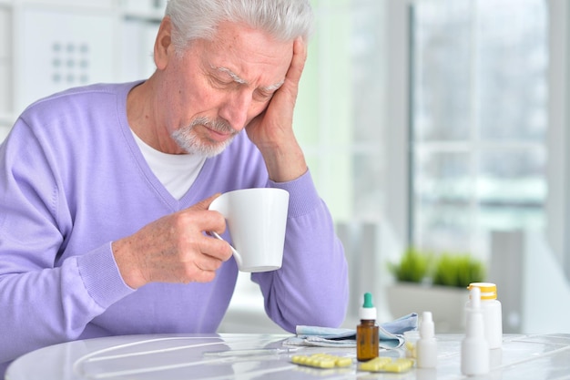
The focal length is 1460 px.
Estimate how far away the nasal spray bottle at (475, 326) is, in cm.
158.0
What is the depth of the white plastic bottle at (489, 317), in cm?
171.1
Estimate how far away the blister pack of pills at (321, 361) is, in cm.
161.3
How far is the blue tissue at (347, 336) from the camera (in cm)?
176.1
